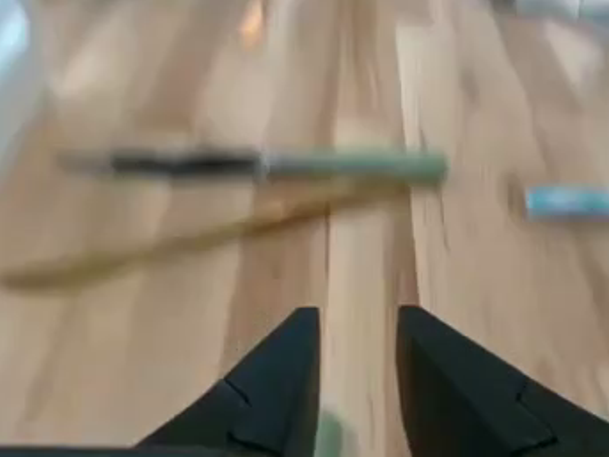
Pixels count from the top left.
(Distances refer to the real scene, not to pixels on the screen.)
[request] Give an estimate of the distance between the spot at (322,185) and the spot at (501,420). Roughly is fine. Say it as you would aloud.
[reply] Twenty-six centimetres.
[request] Tell me the distance between the spot at (531,128) and the spot at (229,128). Roughly is fine. Say it as you would aloud.
[reply] Nineteen centimetres.
[request] Find the depth of the spot at (25,429). Roughly is fine. Say it as you would aloud.
[reply] Twenty-one centimetres.
